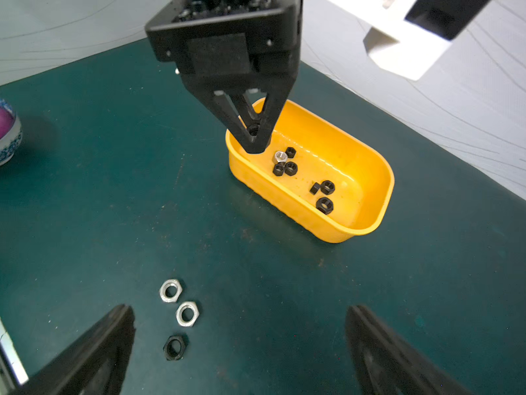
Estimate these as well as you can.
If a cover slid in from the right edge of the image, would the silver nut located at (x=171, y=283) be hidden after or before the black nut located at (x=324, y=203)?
after

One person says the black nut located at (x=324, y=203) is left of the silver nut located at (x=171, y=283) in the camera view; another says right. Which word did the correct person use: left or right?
right

